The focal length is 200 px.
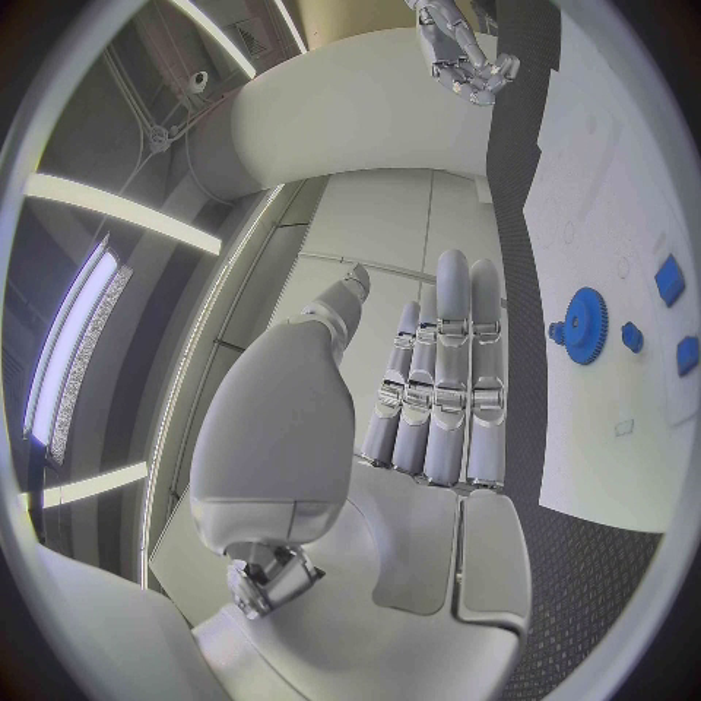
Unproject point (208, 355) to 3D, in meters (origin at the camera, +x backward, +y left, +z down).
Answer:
(-1.318, 1.146, 0.019)

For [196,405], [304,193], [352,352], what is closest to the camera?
[352,352]

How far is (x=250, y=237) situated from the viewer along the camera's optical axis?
1.422 metres

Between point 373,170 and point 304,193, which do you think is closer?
point 373,170

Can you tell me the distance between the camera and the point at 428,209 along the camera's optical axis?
108.9 cm

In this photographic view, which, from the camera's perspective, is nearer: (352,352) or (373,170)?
(352,352)

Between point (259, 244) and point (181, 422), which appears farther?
point (259, 244)

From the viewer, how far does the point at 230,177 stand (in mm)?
1182

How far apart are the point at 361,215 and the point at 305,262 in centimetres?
43.7

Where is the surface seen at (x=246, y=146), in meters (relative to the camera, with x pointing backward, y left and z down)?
(-0.976, 0.748, -1.140)

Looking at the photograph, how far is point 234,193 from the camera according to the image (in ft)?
4.356

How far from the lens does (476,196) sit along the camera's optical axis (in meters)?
1.049

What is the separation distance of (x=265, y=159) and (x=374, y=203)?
0.829m

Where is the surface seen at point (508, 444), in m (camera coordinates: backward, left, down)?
(-0.291, -0.288, 0.138)

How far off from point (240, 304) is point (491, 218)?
1895 millimetres

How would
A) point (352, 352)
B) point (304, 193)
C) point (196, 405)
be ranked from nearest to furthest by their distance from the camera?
point (352, 352)
point (196, 405)
point (304, 193)

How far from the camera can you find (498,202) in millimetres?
382

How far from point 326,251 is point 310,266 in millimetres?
124

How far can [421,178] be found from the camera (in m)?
1.174

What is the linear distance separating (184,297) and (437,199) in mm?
1924

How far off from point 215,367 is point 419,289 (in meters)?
1.483

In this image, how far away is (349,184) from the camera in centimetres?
129.6

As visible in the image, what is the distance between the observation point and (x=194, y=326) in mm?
1123
